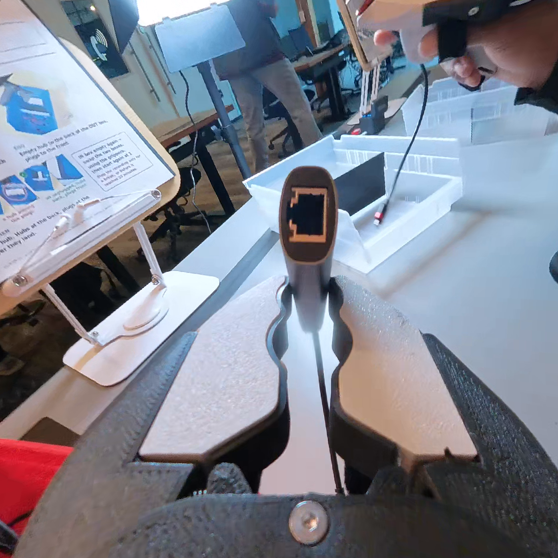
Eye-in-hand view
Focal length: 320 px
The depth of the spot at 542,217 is 16 in.
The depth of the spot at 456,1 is 9 in.
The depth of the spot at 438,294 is 14 in.
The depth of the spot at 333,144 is 26 in.
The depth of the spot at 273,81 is 94 in.
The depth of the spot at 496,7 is 9 in.
